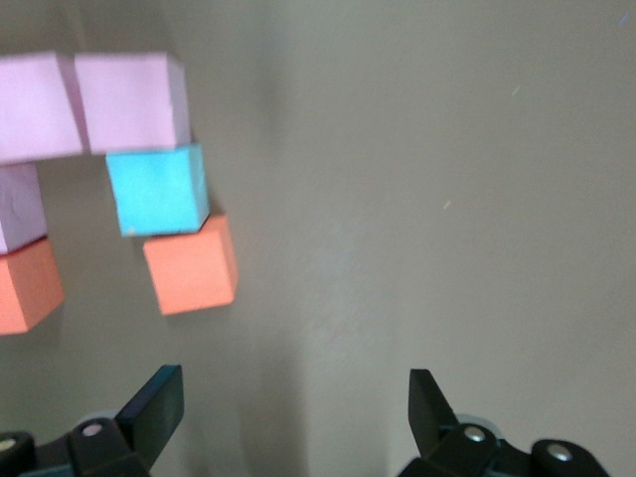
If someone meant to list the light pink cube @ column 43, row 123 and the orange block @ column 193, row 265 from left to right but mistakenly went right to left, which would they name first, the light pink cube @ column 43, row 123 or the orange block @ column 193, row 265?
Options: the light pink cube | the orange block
the orange block
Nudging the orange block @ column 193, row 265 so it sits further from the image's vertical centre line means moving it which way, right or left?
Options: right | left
left
